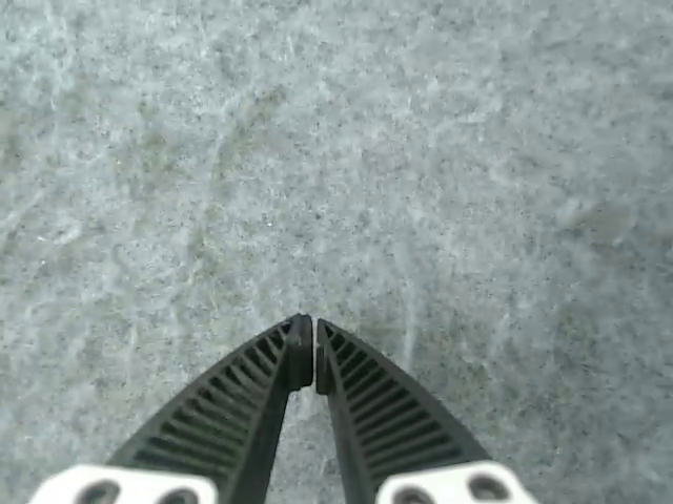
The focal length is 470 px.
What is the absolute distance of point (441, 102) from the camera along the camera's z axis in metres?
0.165

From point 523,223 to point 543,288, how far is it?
2.2 cm

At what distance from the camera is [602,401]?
13.8 centimetres

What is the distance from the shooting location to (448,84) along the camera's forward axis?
0.167 meters

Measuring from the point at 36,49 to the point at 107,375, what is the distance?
126 millimetres

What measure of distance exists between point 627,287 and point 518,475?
0.065m

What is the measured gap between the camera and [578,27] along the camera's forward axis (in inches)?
6.79

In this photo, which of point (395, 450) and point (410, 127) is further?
point (410, 127)

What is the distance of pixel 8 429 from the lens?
0.456ft

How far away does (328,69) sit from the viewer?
17.1cm

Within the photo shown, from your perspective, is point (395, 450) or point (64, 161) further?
point (64, 161)

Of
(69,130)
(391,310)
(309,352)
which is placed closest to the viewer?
(309,352)

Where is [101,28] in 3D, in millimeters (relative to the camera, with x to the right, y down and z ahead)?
(-92, -84, 179)

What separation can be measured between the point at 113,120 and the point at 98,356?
82 mm

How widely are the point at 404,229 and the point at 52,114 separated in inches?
5.15

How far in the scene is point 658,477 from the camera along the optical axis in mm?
132

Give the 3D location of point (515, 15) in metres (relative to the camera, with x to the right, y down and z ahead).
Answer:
(0.062, -0.087, 0.175)

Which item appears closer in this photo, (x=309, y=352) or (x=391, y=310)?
(x=309, y=352)

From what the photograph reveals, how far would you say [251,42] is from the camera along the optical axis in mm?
175

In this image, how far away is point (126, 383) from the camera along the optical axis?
142 millimetres

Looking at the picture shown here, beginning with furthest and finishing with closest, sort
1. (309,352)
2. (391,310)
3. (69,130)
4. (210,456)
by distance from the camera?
(69,130), (391,310), (309,352), (210,456)

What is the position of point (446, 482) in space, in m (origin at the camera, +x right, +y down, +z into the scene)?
(0.015, 0.036, 0.074)

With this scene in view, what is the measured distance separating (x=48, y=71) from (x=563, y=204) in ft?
0.614
